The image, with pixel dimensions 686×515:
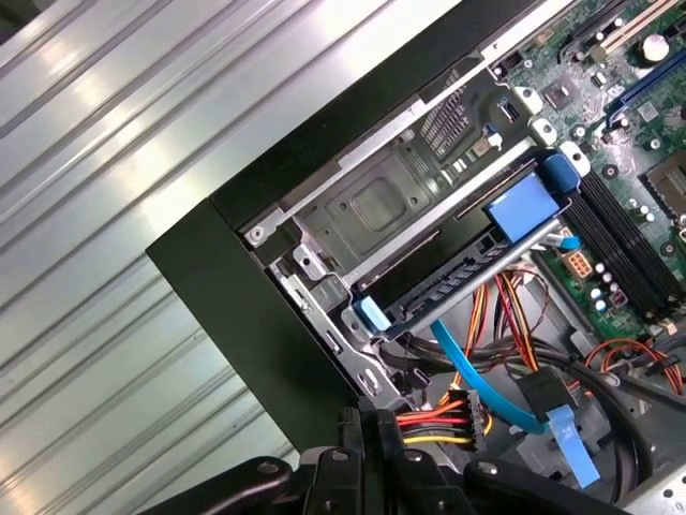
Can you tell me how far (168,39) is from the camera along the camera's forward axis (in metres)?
0.35

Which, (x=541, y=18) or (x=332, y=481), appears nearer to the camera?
(x=332, y=481)

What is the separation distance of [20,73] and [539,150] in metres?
0.41

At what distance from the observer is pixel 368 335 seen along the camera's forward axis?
0.633 ft

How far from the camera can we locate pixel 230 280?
17.9cm

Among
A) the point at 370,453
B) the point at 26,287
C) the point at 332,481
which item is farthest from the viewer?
the point at 26,287

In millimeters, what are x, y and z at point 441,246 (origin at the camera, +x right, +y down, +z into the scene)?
(46, -8, 197)

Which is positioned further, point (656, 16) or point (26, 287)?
point (26, 287)

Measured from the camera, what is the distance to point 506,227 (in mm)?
191

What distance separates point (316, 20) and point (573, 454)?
1.155 feet

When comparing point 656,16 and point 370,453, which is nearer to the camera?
point 370,453

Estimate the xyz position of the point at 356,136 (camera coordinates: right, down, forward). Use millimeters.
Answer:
(6, -53, 177)

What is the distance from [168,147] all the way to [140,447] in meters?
0.26

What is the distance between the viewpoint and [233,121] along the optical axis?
1.161ft

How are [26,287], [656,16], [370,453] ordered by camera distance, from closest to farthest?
[370,453], [656,16], [26,287]

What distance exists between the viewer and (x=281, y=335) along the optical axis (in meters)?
0.18

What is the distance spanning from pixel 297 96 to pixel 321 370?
0.836ft

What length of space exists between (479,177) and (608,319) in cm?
21.7

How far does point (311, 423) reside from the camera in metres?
0.18

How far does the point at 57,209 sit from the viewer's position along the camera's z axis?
1.175 feet

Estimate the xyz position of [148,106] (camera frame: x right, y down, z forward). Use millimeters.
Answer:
(-164, -132, 354)

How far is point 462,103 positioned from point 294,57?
0.18 meters

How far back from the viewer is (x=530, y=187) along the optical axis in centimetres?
19.1
